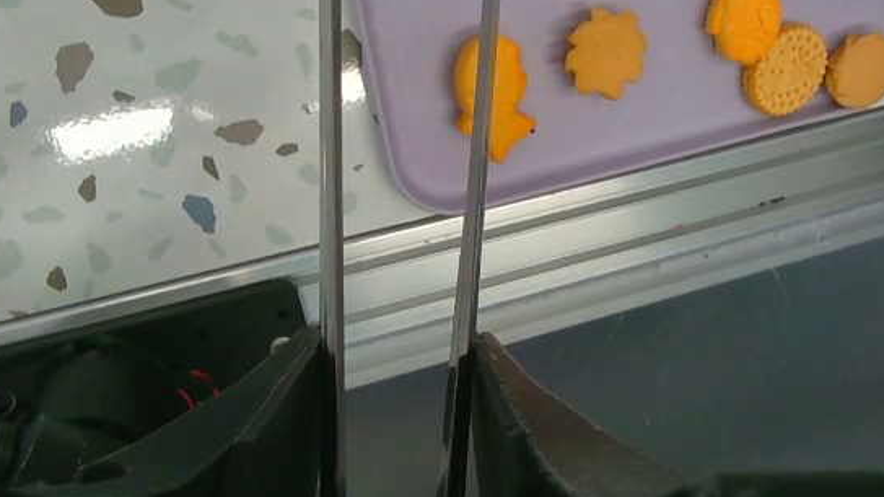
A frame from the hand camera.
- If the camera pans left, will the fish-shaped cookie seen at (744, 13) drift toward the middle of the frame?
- no
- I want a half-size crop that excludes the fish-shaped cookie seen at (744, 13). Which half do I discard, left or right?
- right
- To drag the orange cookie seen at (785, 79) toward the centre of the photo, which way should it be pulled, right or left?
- left
